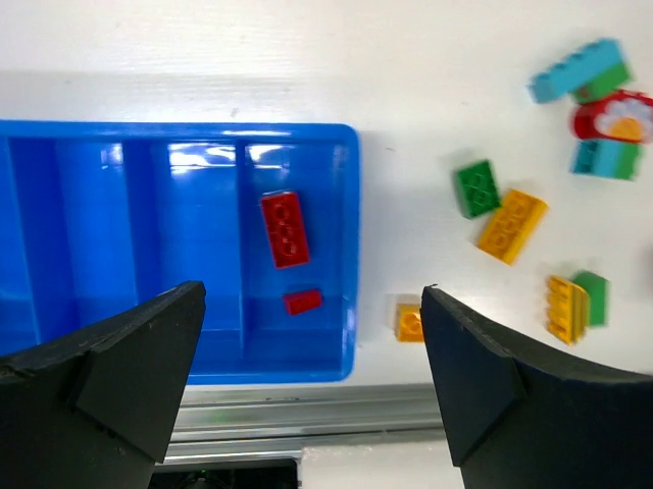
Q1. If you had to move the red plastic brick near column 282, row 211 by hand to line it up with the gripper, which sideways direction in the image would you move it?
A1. Right

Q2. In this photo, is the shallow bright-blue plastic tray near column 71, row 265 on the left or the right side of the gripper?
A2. Left

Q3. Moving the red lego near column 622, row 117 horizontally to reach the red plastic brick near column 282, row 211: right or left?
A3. Left

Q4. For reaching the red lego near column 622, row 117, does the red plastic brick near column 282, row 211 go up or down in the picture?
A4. Up

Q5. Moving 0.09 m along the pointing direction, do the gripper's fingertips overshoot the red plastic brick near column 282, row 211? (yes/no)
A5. No

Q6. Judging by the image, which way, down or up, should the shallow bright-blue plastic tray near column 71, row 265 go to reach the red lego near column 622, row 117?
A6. Up

